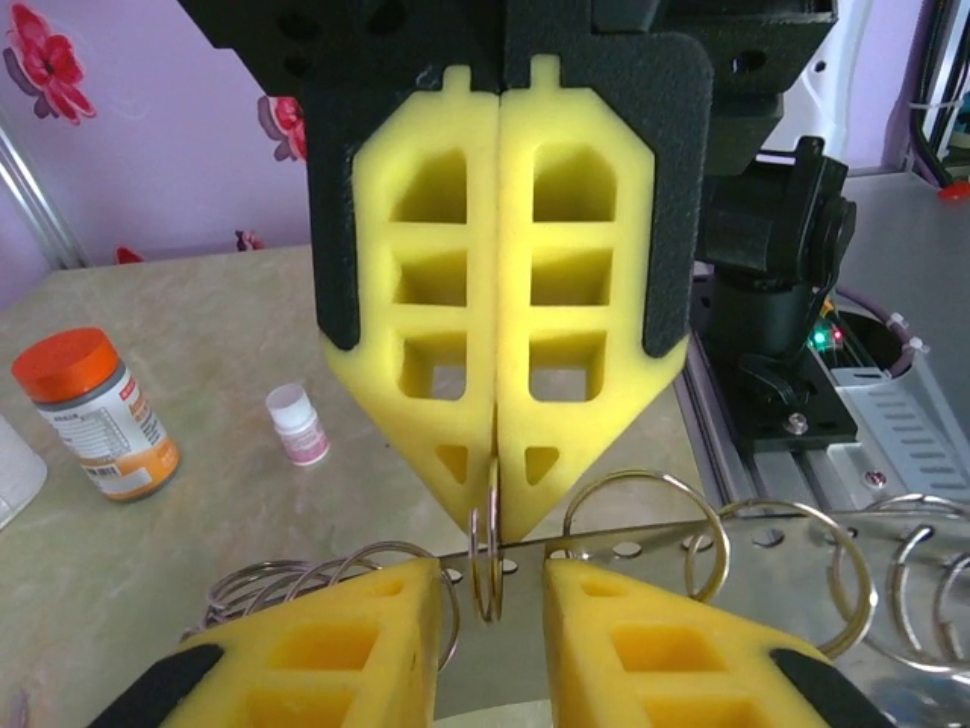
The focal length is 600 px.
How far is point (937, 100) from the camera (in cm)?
58.7
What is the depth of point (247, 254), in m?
0.705
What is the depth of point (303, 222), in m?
0.748
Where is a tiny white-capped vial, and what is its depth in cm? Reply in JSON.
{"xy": [299, 423], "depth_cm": 38.4}
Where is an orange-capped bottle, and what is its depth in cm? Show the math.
Position in the image: (96, 414)
Opposite edges: (47, 337), (154, 490)
Size in the image = √((154 − 47)² + (490 − 337)²) = 187 px
True size ≈ 11.6 cm
Distance = focal length × true size ÷ size in the image = 600 × 11.6 ÷ 187 = 37.2 cm
